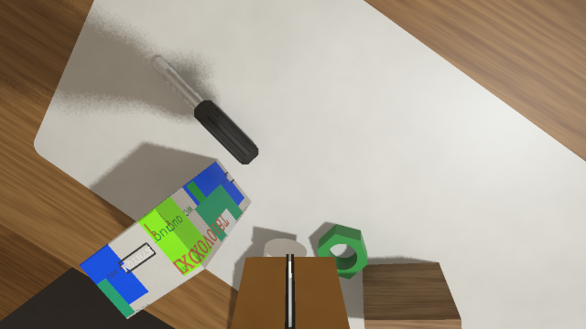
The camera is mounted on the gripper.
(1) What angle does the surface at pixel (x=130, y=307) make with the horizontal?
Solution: 0 deg.
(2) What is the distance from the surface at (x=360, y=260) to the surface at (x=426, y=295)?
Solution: 2in.
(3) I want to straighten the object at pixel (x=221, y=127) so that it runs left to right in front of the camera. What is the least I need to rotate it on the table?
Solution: 45 deg.
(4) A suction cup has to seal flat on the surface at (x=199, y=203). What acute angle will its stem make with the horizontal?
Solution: 0 deg.
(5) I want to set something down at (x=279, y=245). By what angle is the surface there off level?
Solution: 90 deg.
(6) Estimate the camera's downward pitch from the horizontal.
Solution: 71 deg.
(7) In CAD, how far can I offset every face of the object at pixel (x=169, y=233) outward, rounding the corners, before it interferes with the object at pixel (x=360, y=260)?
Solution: 2in.
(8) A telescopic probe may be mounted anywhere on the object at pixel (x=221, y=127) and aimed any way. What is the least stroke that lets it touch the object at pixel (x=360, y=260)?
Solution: 3in.
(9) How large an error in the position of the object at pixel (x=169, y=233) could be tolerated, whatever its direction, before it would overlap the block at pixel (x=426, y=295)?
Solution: 4in.
